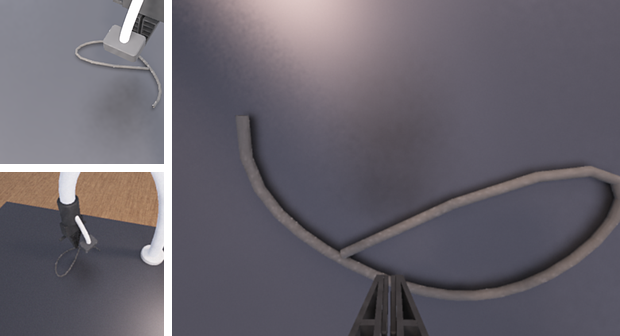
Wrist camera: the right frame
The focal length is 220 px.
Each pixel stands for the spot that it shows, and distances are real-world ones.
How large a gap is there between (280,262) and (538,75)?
0.184 metres

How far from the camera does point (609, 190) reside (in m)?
0.132

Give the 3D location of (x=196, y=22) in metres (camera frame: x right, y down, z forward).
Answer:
(-0.097, -0.070, 0.107)

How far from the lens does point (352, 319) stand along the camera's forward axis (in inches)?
6.10

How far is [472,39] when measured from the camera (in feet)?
0.364

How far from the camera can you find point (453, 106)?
0.390ft

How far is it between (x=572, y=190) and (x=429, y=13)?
0.125 meters

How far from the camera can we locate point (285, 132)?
0.121 m

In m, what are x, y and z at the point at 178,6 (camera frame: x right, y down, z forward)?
(-0.103, -0.077, 0.105)

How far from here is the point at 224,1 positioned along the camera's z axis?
105 mm

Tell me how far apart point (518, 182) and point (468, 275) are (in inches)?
2.74

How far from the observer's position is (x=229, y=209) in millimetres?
132

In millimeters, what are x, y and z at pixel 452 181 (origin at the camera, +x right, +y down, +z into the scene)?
(33, 8, 130)

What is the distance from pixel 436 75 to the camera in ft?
0.377

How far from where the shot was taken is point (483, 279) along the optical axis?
147mm

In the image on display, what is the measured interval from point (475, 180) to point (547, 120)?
0.049m
